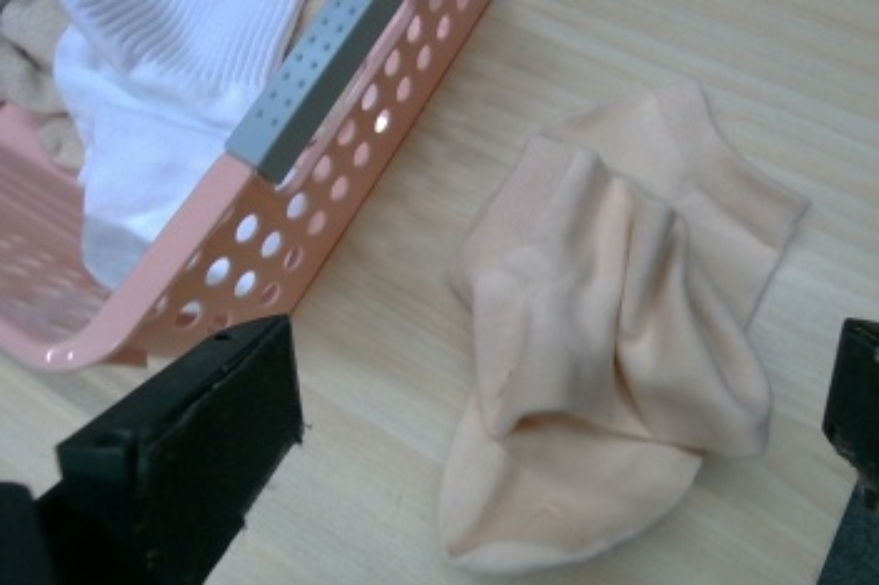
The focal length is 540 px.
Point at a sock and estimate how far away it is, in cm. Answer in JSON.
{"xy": [615, 326], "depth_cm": 17.6}
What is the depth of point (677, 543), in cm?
18.1
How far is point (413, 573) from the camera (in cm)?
18.7
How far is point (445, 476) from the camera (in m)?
0.18
